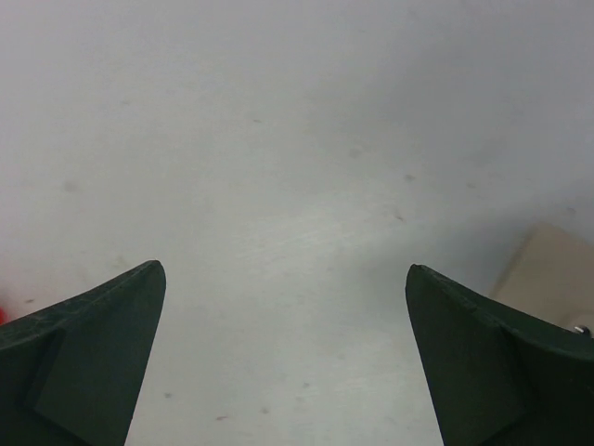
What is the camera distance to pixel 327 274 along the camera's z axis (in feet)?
1.048

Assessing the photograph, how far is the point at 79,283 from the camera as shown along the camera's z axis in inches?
15.56

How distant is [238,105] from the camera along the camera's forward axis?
13.59 inches

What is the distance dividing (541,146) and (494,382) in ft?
0.794

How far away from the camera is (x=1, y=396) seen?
0.064 metres

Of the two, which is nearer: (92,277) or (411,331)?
(411,331)

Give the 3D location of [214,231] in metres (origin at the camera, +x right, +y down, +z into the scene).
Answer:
(-0.071, 0.008, 0.350)

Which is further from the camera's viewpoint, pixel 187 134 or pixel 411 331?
pixel 187 134

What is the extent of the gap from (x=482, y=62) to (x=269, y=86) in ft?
0.535

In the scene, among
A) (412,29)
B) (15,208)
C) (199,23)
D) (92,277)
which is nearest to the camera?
(412,29)

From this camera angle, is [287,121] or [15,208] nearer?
[287,121]

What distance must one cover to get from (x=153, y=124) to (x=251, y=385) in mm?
249

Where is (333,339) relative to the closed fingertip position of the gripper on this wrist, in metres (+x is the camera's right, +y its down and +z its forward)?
(0.034, 0.073, 0.167)

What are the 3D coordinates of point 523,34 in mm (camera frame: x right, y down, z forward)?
(158, -131, 279)

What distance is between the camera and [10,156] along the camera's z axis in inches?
16.83

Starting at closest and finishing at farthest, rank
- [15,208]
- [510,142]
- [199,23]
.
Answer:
1. [510,142]
2. [199,23]
3. [15,208]

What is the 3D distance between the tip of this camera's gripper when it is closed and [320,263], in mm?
174

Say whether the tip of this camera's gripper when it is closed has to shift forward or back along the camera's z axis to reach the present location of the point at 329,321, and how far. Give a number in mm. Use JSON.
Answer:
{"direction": "forward", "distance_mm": 169}

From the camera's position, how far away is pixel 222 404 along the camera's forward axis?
1.132ft

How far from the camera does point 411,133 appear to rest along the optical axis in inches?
11.86

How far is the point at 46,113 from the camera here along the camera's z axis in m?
0.413

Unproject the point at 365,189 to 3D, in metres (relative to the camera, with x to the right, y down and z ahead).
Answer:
(0.052, -0.026, 0.311)

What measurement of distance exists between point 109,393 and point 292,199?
0.239 m

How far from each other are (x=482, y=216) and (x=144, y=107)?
307mm

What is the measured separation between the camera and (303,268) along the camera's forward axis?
1.068 feet

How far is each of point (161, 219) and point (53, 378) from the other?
30.1 cm

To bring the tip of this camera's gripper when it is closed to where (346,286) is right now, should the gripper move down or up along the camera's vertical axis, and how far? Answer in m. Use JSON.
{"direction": "down", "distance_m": 0.031}
